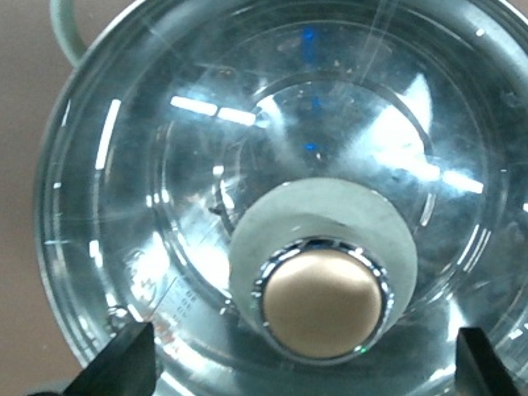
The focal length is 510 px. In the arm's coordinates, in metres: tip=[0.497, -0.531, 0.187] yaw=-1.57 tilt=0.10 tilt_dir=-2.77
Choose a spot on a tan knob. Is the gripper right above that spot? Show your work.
Tan knob: pixel (319, 297)
Spot straight below the gripper: (306, 353)
Offset right in the image ≈ 0.005 m
Offset up in the image ≈ 0.023 m
Image right, in the arm's axes = (cos(yaw), sin(yaw)) = (cos(-1.57), sin(-1.57)) = (0.001, -1.000)
Image up, in the arm's axes = (-sin(yaw), cos(yaw)) = (1.000, 0.001)
Move = offset right × image right + offset up × image up = 0.005 × (0.001, -1.000) + 0.023 × (1.000, 0.001) = (0.023, -0.005) m
Target = tip + move = (0.497, -0.531) + (0.023, -0.005) = (0.520, -0.536) m
Length of the move = √(0.023² + (-0.005)²) = 0.024 m
Lined up (within 0.02 m)? 0.024 ≥ 0.02, so no
